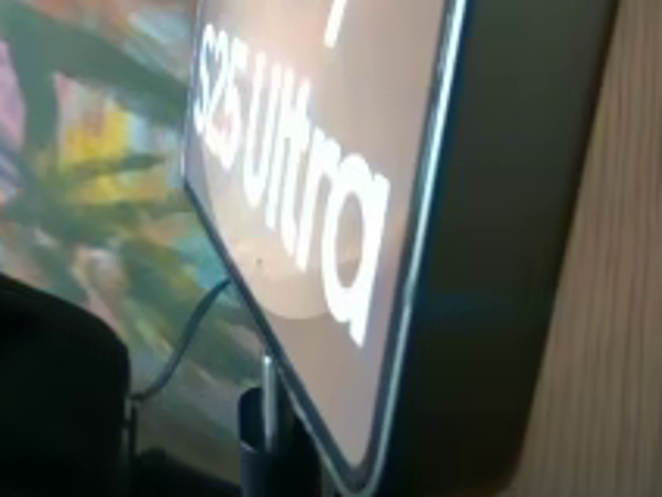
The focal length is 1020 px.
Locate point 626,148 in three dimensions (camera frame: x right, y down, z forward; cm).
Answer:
(10.4, -3.6, 36.9)

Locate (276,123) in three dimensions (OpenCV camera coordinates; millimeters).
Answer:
(-5, -11, 86)

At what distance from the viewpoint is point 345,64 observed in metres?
0.067

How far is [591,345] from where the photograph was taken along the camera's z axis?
1.092 feet

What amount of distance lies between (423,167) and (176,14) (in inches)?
37.49

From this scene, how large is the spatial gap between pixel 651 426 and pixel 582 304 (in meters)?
0.061

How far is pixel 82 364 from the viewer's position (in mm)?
318

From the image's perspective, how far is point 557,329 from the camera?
1.149ft

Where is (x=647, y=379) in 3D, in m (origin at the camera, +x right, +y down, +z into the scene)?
(0.092, 0.038, 0.304)

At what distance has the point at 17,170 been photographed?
124.5 centimetres

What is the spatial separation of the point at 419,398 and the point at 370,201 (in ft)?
0.041

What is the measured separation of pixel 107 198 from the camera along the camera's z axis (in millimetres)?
1249

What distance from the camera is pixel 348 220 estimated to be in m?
0.064

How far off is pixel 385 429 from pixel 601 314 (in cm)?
29.4

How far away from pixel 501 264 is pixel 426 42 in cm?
1.2

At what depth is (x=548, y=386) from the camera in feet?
1.118

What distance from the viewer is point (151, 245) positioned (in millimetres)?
1310
